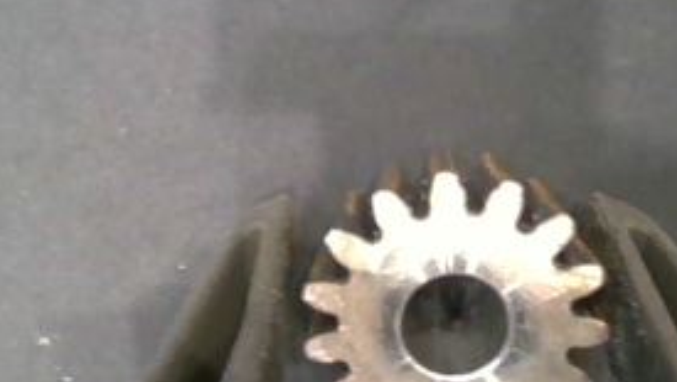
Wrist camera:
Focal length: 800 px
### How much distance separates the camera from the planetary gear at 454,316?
Roughly 0.129 meters.

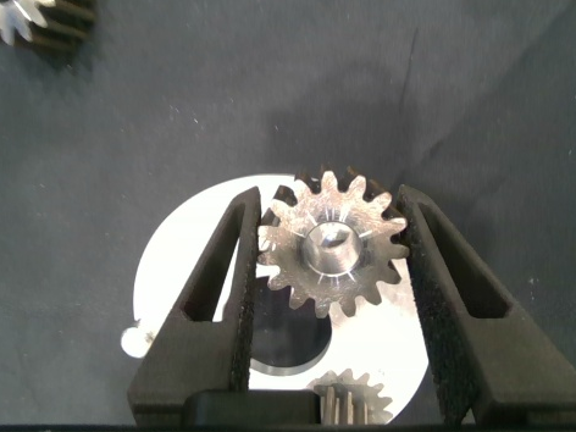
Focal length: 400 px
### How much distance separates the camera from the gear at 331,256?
Roughly 0.111 meters.

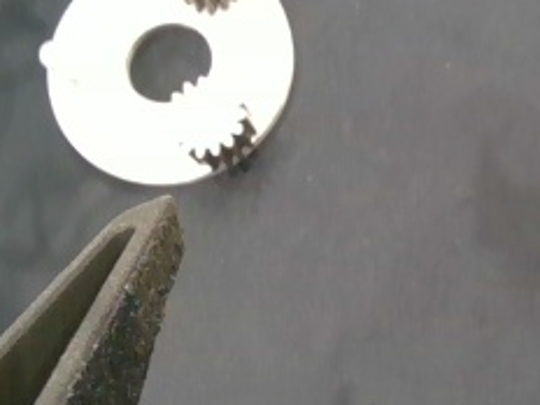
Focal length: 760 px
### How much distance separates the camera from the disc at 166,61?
Roughly 0.446 meters.

